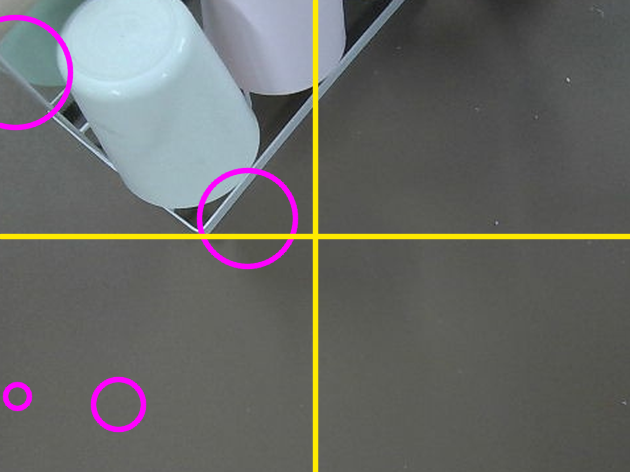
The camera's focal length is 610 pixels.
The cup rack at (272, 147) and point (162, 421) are seven inches apart.
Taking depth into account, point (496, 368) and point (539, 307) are two inches apart.
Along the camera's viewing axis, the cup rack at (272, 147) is sixteen inches out.
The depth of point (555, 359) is fifteen inches.
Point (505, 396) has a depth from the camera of fourteen inches.
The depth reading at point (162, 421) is fifteen inches.
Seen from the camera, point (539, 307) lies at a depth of fifteen inches.
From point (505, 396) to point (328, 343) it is four inches.
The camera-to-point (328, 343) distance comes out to fifteen inches.
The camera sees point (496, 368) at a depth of fifteen inches.
